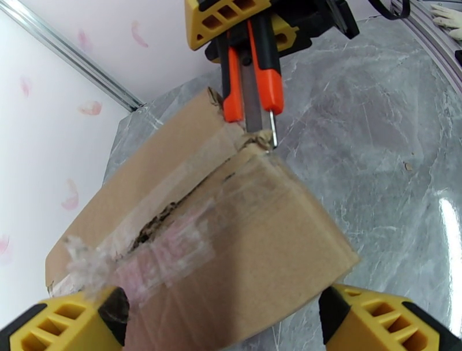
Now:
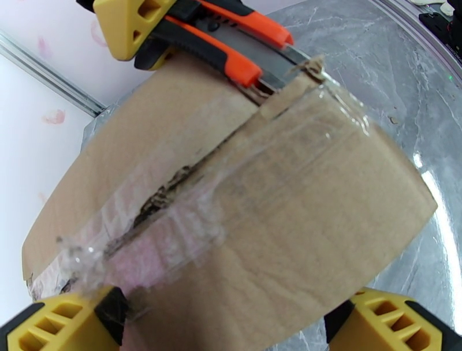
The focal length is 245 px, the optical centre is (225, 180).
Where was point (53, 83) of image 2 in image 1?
[92, 75]
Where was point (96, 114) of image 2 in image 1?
[132, 109]
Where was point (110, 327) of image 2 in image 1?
on the gripper
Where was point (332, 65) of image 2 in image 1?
[359, 99]
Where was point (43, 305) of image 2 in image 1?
on the gripper
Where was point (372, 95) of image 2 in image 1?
[392, 137]
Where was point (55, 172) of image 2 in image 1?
[85, 162]
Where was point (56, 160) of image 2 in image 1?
[88, 150]
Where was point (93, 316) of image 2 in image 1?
on the gripper
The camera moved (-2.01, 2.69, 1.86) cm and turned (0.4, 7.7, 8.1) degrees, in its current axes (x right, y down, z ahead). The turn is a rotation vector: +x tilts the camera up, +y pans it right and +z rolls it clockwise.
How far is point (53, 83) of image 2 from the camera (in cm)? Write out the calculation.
In image 1: (92, 75)
Lens distortion: too large to triangulate
Depth by eye ≈ 44.3 cm
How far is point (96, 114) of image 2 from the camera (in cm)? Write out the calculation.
In image 1: (132, 109)
Lens distortion: too large to triangulate
Depth by eye ≈ 57.0 cm
